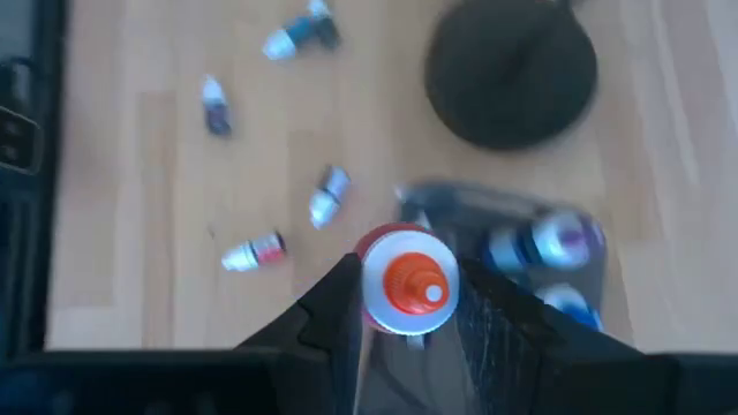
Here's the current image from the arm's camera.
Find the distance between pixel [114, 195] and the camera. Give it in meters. 0.303 m
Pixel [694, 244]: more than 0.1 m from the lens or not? Yes
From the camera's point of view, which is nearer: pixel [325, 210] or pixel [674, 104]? Pixel [325, 210]
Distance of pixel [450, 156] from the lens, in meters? 0.329 m
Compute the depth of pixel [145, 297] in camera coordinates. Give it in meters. 0.292 m
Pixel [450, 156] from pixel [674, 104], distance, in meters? 0.225 m
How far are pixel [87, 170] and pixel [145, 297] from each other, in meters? 0.116 m
